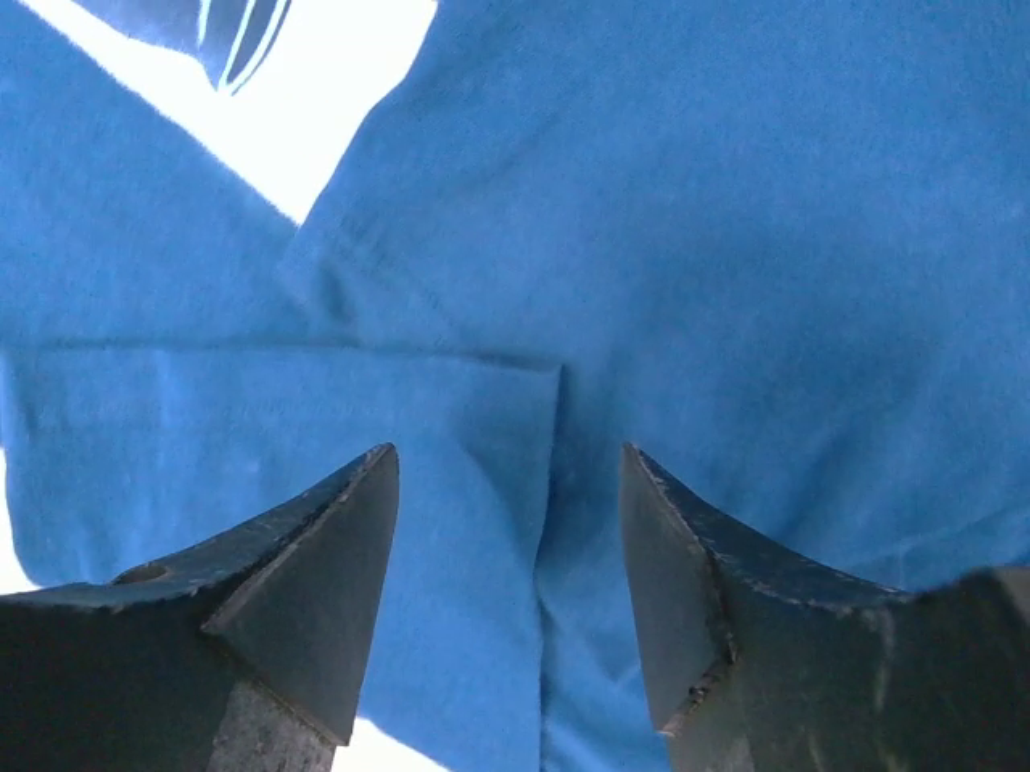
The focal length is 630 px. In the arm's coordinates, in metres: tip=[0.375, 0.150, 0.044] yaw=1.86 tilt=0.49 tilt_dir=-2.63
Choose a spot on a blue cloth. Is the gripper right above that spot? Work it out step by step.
Blue cloth: at (745, 216)
Spot straight below the gripper: (516, 426)
Offset right in the image: about 0.051 m
Offset up in the image: about 0.054 m
Image right, in the arm's axes = (cos(yaw), sin(yaw)) = (cos(1.86), sin(1.86)) = (-0.285, 0.958)
Image up, in the arm's axes = (-sin(yaw), cos(yaw)) = (-0.958, -0.285)
Move = offset right * image right + offset up * image up = 0.051 * (-0.285, 0.958) + 0.054 * (-0.958, -0.285) = (-0.066, 0.033) m
Goal = tip + move = (0.375, 0.150) + (-0.066, 0.033) = (0.309, 0.183) m
Length of the move = sqrt((-0.066)^2 + 0.033^2) = 0.074 m
Lined up (within 0.02 m)? 0.074 >= 0.02, so no
